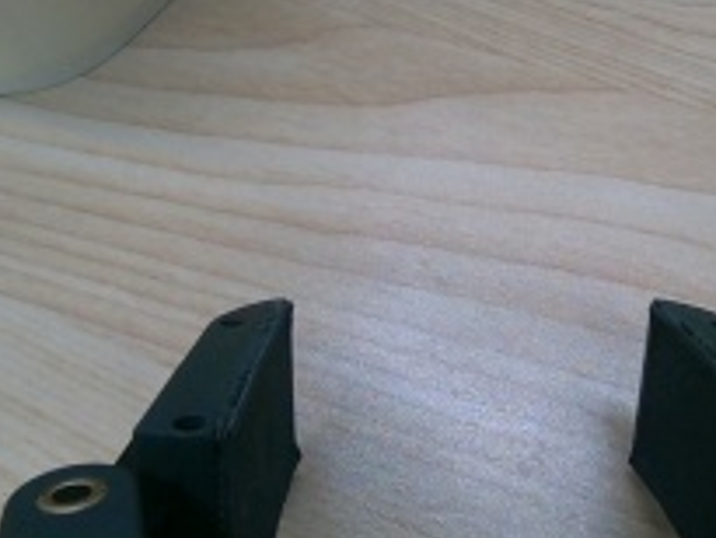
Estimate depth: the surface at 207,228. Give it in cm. 13.7 centimetres
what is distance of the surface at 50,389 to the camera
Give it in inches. 4.8 inches
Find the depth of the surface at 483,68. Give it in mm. 153 millimetres
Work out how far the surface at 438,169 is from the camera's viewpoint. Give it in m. 0.139 metres
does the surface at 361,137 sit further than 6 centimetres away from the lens yes
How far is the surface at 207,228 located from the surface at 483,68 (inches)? 2.5 inches
